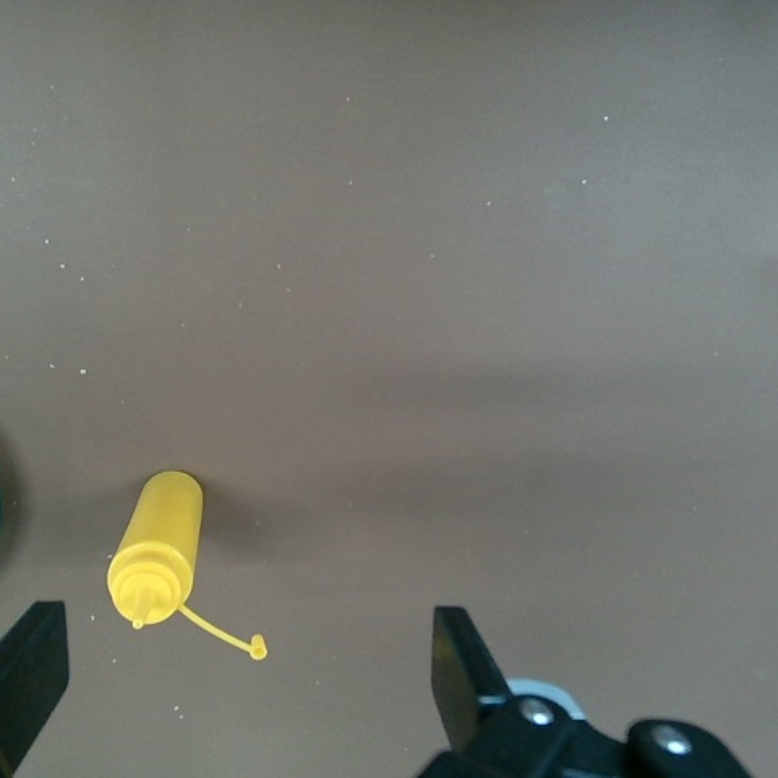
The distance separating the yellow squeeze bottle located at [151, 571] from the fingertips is 19.8 cm.
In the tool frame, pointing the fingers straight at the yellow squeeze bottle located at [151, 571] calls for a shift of 6.8 cm to the left and 6.0 cm down.
